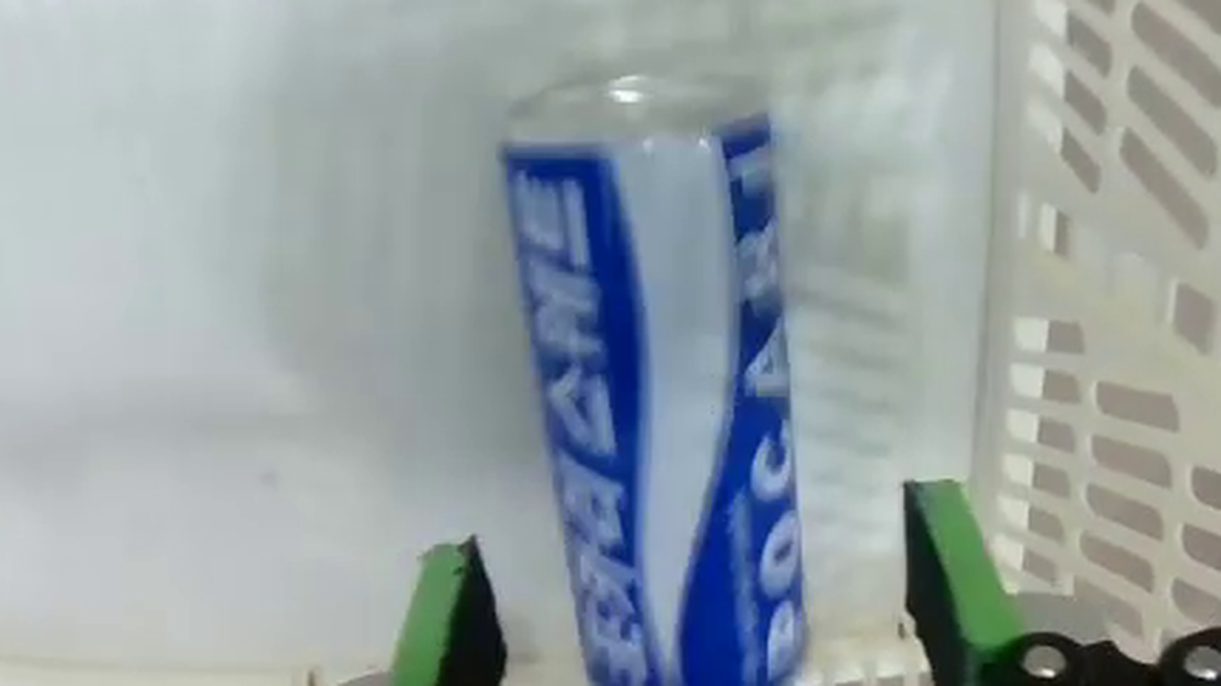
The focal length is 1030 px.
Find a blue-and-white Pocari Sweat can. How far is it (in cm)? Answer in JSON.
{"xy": [652, 381], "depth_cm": 18.8}
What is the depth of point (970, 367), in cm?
24.6
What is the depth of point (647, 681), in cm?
21.0
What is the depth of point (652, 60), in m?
0.217
